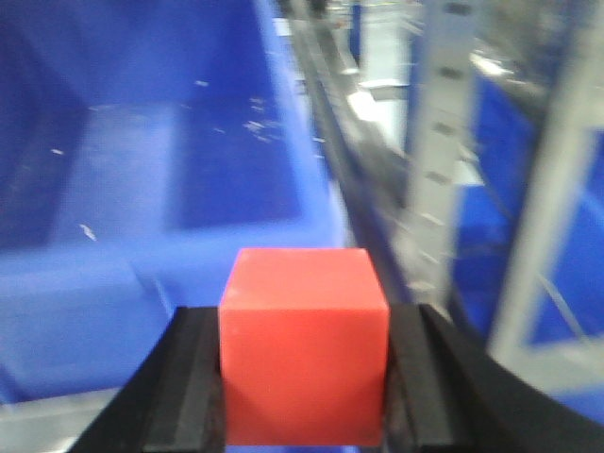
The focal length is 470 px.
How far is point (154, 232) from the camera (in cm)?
51.6
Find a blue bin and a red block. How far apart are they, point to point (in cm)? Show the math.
Blue bin: pixel (158, 153), depth ≈ 61.2 cm
Red block: pixel (303, 313), depth ≈ 8.9 cm
Offset across the image ≈ 21.0 cm
Depth offset = 61.2 - 8.9 = 52.3 cm
Distance = sqrt(offset across the image^2 + depth offset^2) = sqrt(21.0^2 + 52.3^2) = 56.4 cm
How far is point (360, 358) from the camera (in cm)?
9.3
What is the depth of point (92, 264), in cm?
26.3
